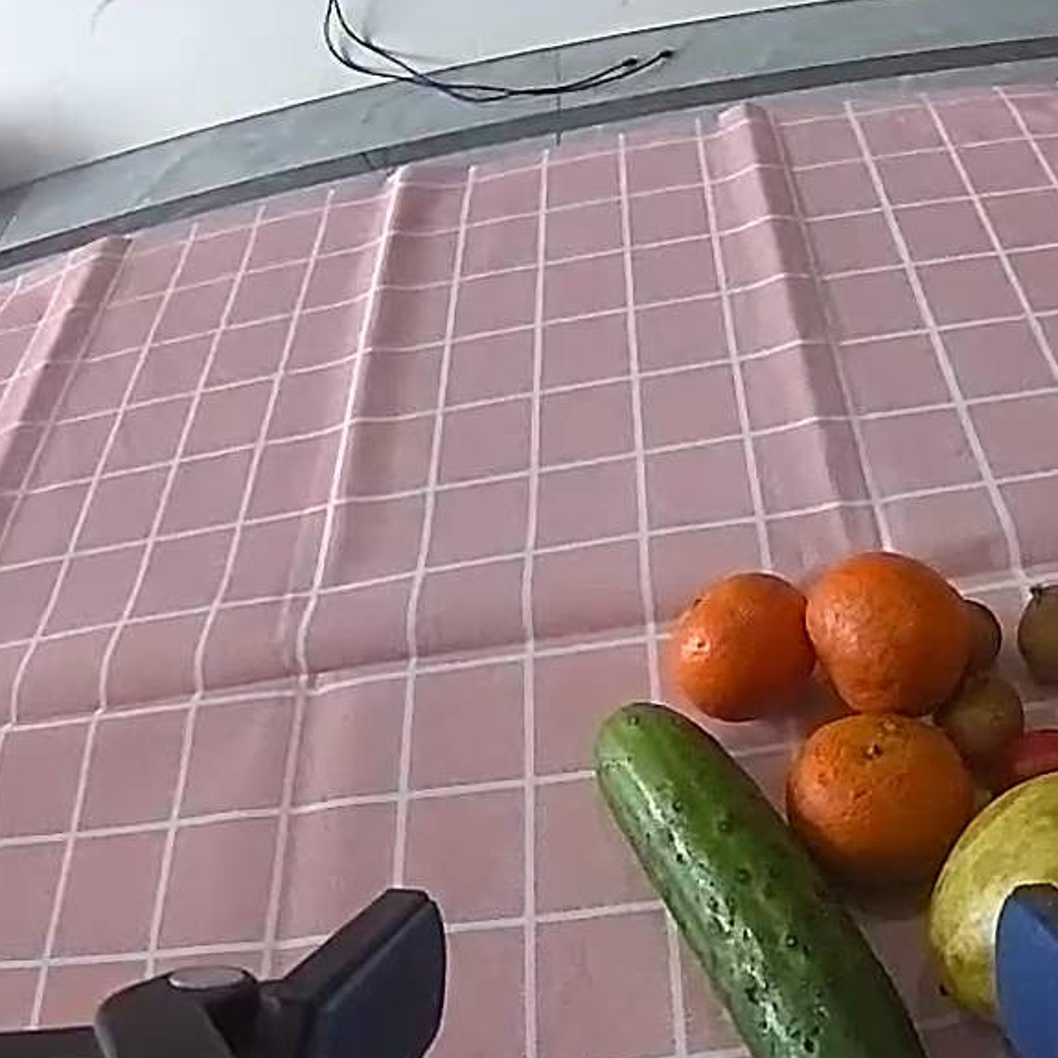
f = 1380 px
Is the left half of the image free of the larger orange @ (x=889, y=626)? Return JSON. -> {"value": "yes"}
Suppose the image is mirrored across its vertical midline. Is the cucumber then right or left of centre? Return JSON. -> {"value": "left"}
